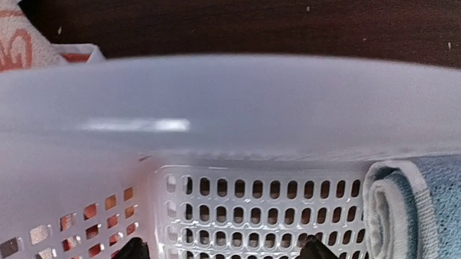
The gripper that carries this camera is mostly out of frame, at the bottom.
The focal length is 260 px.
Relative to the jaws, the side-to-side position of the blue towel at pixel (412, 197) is 7.8 centimetres right.
